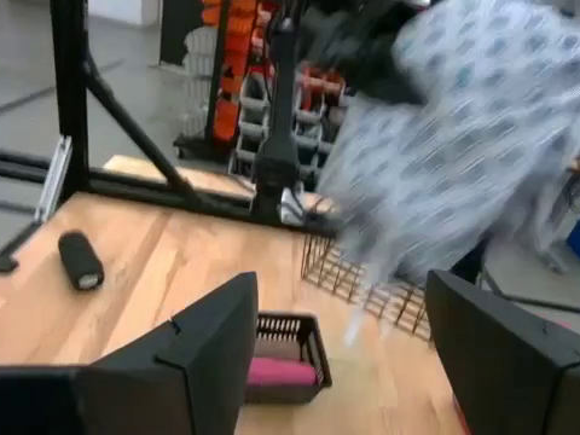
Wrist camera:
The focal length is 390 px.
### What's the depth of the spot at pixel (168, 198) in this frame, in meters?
approx. 0.789 m

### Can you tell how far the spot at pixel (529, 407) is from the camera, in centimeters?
approx. 6.2 cm

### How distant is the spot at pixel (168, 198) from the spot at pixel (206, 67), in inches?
approx. 98.2 in

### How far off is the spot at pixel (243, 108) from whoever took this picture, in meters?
approx. 2.539 m

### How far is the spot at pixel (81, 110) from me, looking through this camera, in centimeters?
approx. 69.7 cm

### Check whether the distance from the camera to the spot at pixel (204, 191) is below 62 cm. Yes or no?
no

